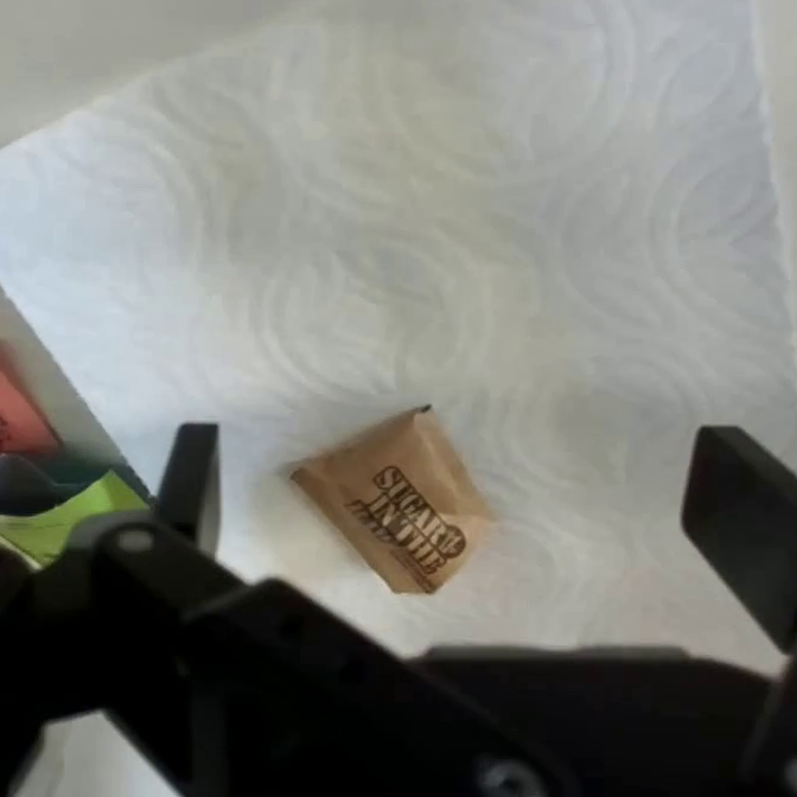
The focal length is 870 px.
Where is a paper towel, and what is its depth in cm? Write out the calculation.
Location: (410, 240)
Opposite edges: (16, 306), (791, 306)
Span in the image = 791 - 16 = 775 px
Real span: about 18.9 cm
Depth = focal length * real span / span in the image = 870 * 18.9 / 775 = 21.2 cm
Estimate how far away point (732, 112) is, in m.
0.188
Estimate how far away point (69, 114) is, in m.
0.208
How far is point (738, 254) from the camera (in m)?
0.205
